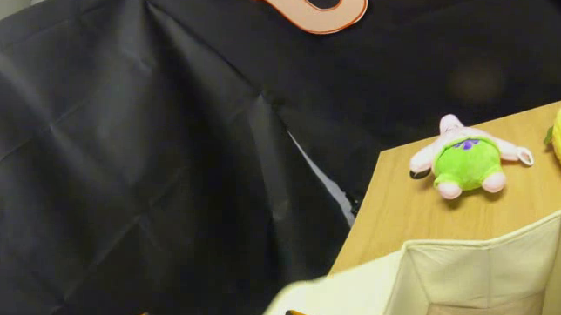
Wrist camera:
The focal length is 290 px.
Please estimate how far the surface at column 199, row 180 lies from the surface at column 456, row 218. Roughly is fine. Reply in plain English. -> Between the surface at column 199, row 180 and the surface at column 456, row 218, the distance is 0.67 metres.
Less than 0.4 metres from the camera: is that where the surface at column 266, row 119 is? Return a boolean. -> False
please estimate depth for the surface at column 104, row 4
Roughly is fine. Reply in plain English. -> Seen from the camera, the surface at column 104, row 4 lies at a depth of 0.82 metres.
